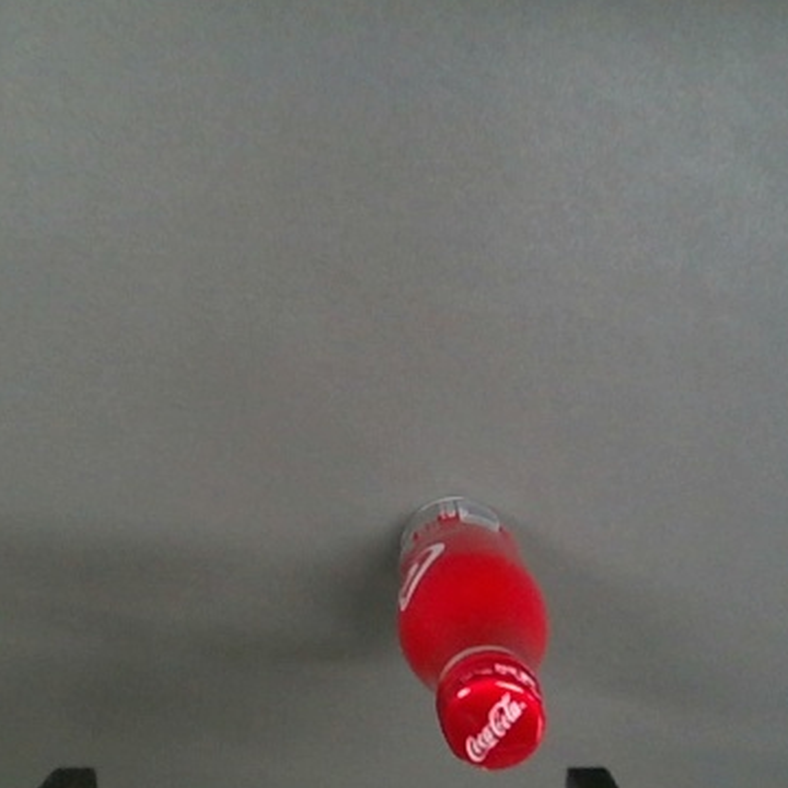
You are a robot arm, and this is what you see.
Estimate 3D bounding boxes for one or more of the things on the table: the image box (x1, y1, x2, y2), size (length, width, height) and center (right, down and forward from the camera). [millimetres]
1. red coca-cola bottle: [398, 497, 547, 770]; [45, 41, 186]; [25, 68, 300] mm

